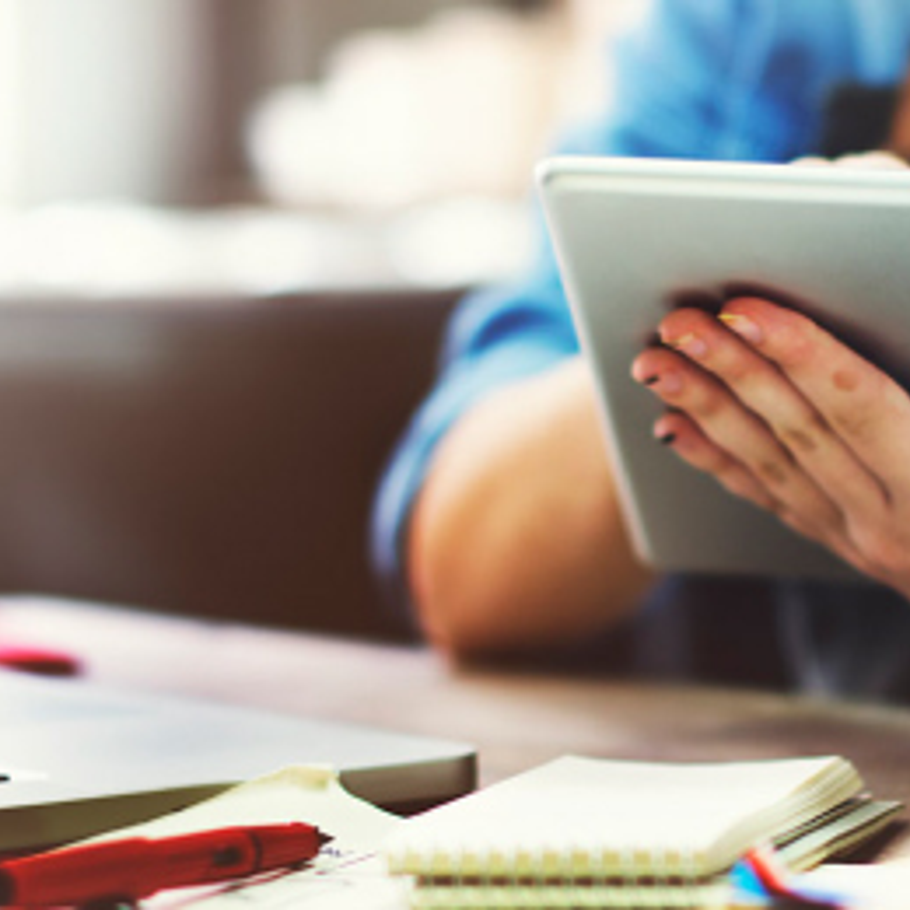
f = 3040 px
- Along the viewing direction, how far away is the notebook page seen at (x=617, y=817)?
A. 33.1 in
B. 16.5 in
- A
